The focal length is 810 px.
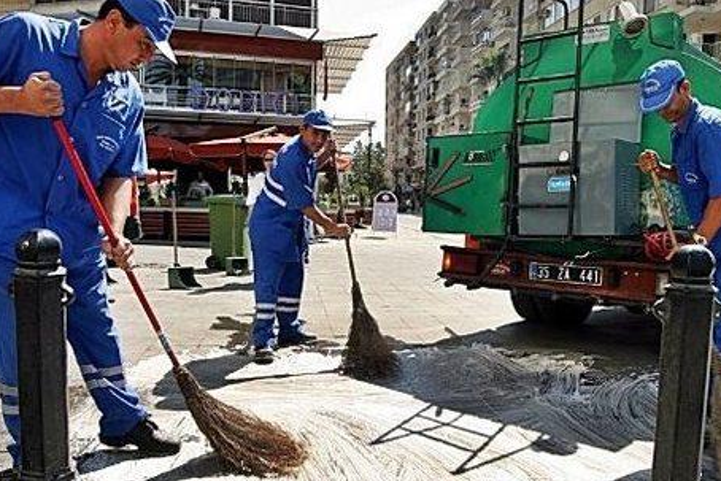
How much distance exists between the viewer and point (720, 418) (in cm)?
330

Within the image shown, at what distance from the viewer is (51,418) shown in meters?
2.86

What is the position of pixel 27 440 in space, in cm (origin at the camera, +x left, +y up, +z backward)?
(114, -69, -286)

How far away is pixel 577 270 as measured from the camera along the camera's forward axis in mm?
6086

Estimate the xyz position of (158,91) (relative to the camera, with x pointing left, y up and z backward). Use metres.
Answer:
(7.70, 5.69, -31.81)

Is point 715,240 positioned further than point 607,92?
No

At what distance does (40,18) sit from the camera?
325cm

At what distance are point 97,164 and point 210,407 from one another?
1.10 m

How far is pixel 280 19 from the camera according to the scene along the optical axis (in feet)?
118

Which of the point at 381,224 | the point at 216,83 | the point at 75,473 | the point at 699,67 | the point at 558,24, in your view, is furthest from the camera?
the point at 558,24

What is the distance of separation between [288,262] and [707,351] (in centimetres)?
388

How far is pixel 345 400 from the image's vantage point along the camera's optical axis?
4.66 m

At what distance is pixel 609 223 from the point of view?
5.72 metres

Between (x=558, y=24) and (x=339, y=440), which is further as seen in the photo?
(x=558, y=24)

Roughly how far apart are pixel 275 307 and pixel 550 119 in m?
2.55

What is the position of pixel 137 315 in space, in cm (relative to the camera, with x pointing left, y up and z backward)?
(215, -73, -802)

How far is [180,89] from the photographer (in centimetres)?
3187

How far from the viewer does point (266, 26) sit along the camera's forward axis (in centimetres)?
3220

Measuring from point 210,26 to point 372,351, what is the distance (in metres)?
28.6

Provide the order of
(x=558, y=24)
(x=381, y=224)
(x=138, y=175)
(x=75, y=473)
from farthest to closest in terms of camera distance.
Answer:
(x=558, y=24) → (x=381, y=224) → (x=138, y=175) → (x=75, y=473)

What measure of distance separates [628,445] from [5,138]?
3077mm

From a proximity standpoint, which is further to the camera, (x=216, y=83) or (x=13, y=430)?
(x=216, y=83)

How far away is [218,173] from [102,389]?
28550 millimetres
